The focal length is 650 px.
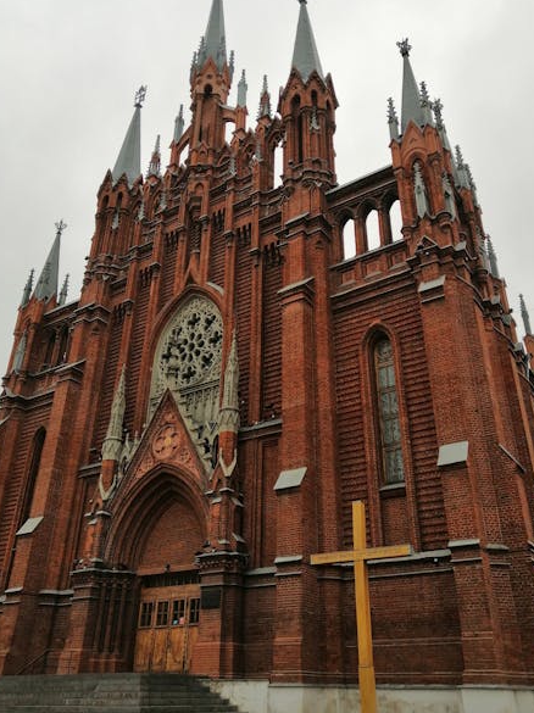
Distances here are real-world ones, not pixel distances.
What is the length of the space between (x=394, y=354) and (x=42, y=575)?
14128 millimetres

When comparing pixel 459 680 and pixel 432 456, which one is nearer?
pixel 459 680

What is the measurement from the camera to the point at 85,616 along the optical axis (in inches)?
780

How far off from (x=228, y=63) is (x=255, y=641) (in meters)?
27.9

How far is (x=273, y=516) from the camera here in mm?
18532

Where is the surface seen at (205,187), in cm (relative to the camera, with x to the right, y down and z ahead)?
(-256, -704, 2677)

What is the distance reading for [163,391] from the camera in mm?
23000

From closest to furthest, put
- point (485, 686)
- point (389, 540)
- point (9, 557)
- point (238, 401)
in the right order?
1. point (485, 686)
2. point (389, 540)
3. point (238, 401)
4. point (9, 557)

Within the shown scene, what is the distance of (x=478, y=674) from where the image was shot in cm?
1327

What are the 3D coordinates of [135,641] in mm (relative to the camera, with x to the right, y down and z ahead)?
(-4048, 8803, 20296)

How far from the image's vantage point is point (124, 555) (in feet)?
68.9

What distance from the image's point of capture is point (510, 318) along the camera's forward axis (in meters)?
24.6

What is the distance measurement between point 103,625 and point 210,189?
16.8 m

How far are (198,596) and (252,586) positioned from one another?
2.64 m

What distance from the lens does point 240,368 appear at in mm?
21602

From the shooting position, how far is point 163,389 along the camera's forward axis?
77.6 ft

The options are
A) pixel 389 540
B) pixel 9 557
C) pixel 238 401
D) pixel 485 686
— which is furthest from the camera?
pixel 9 557

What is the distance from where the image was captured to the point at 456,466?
598 inches

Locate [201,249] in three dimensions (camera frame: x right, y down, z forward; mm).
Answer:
(-2574, -4240, 25505)

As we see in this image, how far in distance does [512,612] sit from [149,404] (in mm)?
14089

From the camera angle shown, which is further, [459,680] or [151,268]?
[151,268]

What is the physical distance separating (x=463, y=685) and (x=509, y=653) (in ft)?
3.85

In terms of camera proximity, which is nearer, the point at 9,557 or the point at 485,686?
the point at 485,686
